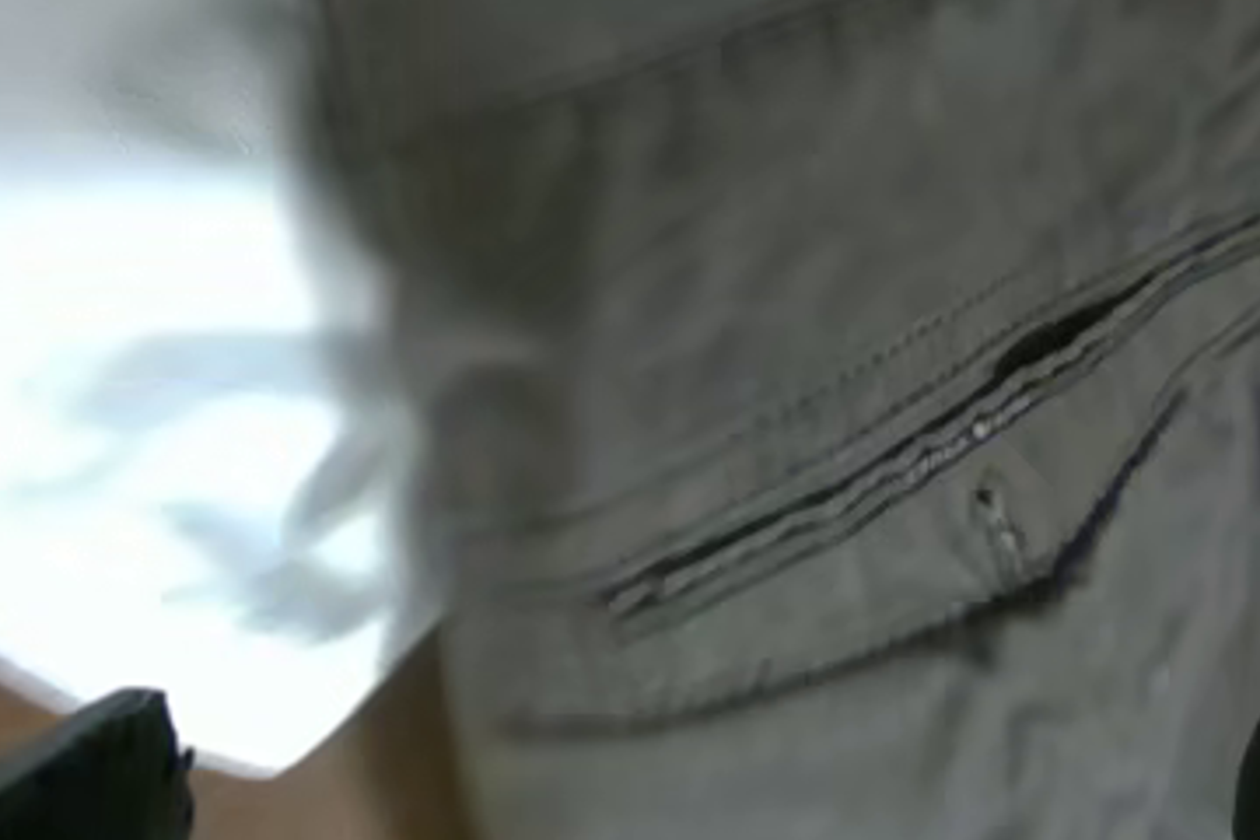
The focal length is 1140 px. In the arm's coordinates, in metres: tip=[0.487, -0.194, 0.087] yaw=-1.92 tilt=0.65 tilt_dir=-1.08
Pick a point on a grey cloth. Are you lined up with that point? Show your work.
Grey cloth: at (1006, 85)
Where the gripper would land, going straight down: (470, 592)
Gap right in the picture ~ 0.075 m
Gap up in the picture ~ 0.076 m
Picture right, in the arm's axes = (cos(yaw), sin(yaw)) = (cos(-1.92), sin(-1.92)) = (-0.342, -0.940)
Picture up, in the arm's axes = (-sin(yaw), cos(yaw)) = (0.940, -0.342)
Move = gap right * picture right + gap up * picture up = 0.075 * (-0.342, -0.940) + 0.076 * (0.940, -0.342) = (0.046, -0.096) m
Target = tip + move = (0.487, -0.194) + (0.046, -0.096) = (0.533, -0.290) m
Distance to move = sqrt(0.046**2 + (-0.096)**2) = 0.106 m
Lined up (within 0.02 m)? 0.106 >= 0.02, so no
